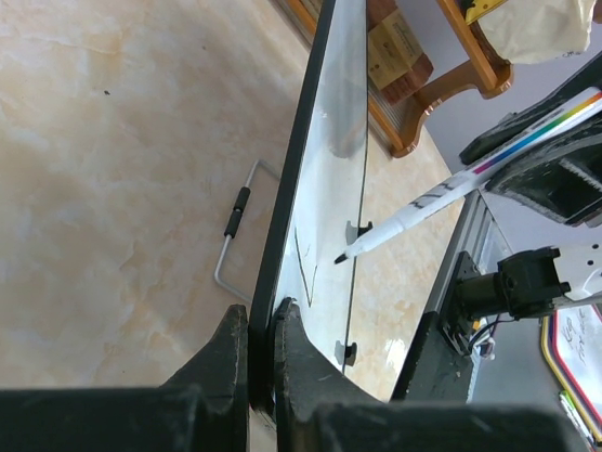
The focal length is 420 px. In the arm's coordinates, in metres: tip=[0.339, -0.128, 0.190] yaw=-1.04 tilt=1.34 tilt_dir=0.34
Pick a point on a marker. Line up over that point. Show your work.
Marker: pixel (584, 105)
Where the gripper would land: (97, 372)
Gap right in the image ≈ 0.097 m
Gap up in the image ≈ 0.086 m
Image right, in the arm's axes = (cos(yaw), sin(yaw)) = (cos(-1.04), sin(-1.04)) = (0.506, -0.862)
Image up, in the arm's axes = (-sin(yaw), cos(yaw)) = (0.862, 0.506)
Move = gap right * image right + gap up * image up = 0.097 * (0.506, -0.862) + 0.086 * (0.862, 0.506) = (0.123, -0.040) m
Goal = tip + move = (0.339, -0.128) + (0.123, -0.040) = (0.462, -0.168) m
Length of the move = sqrt(0.123^2 + (-0.040)^2) = 0.129 m
Lined up already (within 0.02 m)? 0.129 >= 0.02, so no
